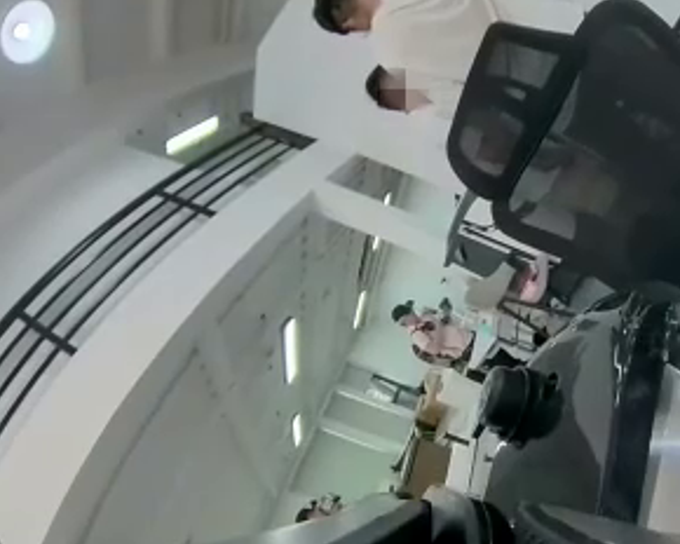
Prompt: Does the spot at (674, 34) lie farther from the camera than the spot at (242, 45)? Write 1 for yes and 0 for no.
Response: 0

Prompt: Give the depth of the spot at (350, 137) relative to the camera.
Response: From where the picture was taken, the spot at (350, 137) is about 439 centimetres away.

Prompt: Depth estimate for the spot at (162, 205), please.
Response: The camera sees the spot at (162, 205) at a depth of 381 centimetres.

Prompt: Checking: how far is the spot at (634, 80) from my camera right now?
Response: The distance between the camera and the spot at (634, 80) comes out to 44 centimetres.

Prompt: Tell me the distance from the viewpoint to the spot at (268, 514).
Response: The spot at (268, 514) has a depth from the camera of 567 centimetres.

Prompt: Give me the direct distance from the spot at (268, 514) to the spot at (162, 205).
Response: distance from the spot at (268, 514) to the spot at (162, 205) is roughly 517 centimetres

Prompt: Where along the depth axis is the spot at (249, 381), counting from the camera?
Response: The distance from the camera to the spot at (249, 381) is 446 centimetres.

